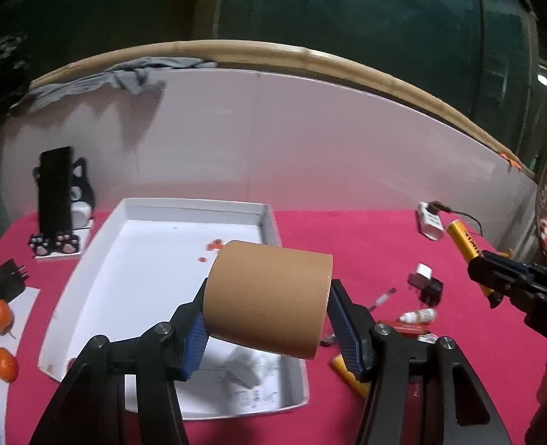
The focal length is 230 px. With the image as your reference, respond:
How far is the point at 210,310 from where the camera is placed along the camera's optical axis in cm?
8.5

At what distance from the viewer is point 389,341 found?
66 mm

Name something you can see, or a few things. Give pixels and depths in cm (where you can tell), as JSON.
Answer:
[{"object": "lighter", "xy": [462, 238], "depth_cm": 13.8}, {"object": "small bottle", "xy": [418, 314], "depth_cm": 24.5}, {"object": "brown tape roll", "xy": [267, 303], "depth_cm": 8.2}, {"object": "white tray", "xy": [160, 215], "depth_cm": 36.2}, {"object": "phone stand", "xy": [56, 204]}, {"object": "pen", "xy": [382, 297], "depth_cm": 28.9}]

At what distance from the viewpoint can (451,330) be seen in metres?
0.239

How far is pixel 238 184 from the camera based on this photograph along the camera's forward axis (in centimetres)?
40.5

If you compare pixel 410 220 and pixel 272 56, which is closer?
pixel 272 56

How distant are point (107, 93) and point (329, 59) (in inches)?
15.07

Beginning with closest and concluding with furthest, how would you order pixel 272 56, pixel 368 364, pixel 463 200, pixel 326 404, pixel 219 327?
1. pixel 368 364
2. pixel 219 327
3. pixel 326 404
4. pixel 272 56
5. pixel 463 200

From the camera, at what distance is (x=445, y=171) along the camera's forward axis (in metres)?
0.505

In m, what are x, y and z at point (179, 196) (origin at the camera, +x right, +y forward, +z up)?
(-0.165, 0.388, 0.047)

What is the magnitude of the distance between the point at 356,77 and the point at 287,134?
0.193 m

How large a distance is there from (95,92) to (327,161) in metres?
0.432

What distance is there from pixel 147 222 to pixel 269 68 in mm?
337

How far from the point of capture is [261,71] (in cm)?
31.0

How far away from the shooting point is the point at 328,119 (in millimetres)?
374

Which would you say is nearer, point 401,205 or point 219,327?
point 219,327

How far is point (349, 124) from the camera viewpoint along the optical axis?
15.21 inches

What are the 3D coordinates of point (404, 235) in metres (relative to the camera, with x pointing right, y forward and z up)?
(0.276, 0.435, -0.026)
